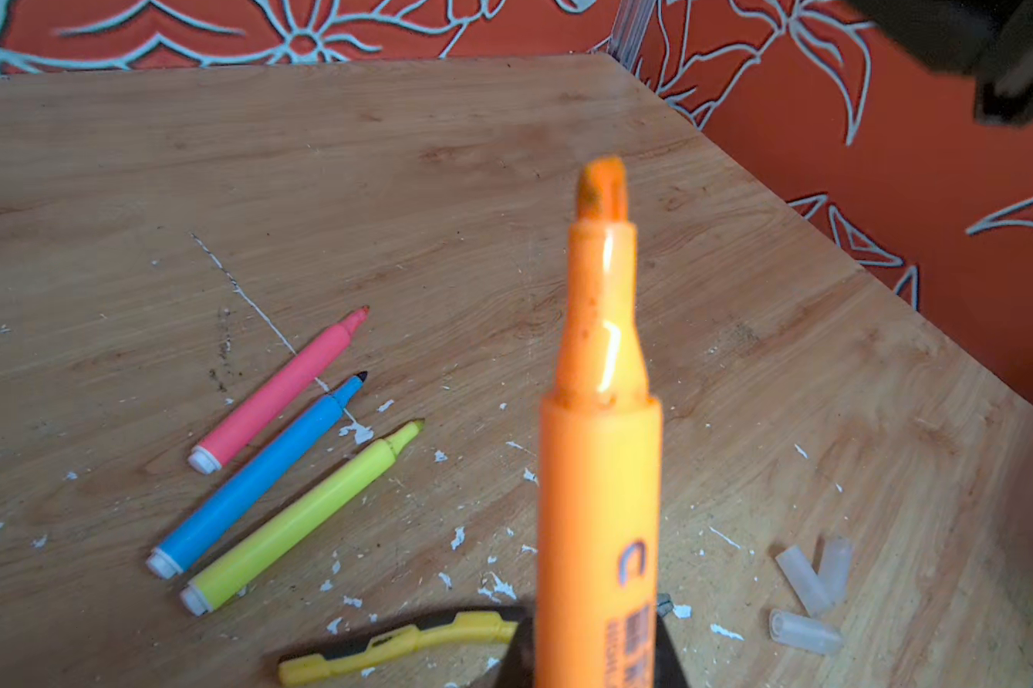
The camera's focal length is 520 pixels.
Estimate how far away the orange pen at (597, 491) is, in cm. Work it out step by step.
Physical size ≈ 1.3 cm
Opposite edges: (540, 490), (659, 493)
Size in pixels = √((659 - 540)² + (493 - 490)²) = 119 px
Distance = focal length × physical size / size in pixels = 520 × 1.3 / 119 = 5.7 cm
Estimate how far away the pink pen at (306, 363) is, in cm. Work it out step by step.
Physical size ≈ 12.1 cm
Opposite edges: (195, 468), (368, 306)
Size in pixels = √((368 - 195)² + (468 - 306)²) = 237 px
Distance = focal length × physical size / size in pixels = 520 × 12.1 / 237 = 26.5 cm
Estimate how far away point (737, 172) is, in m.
0.634
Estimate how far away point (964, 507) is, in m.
0.397
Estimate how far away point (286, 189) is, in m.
0.382
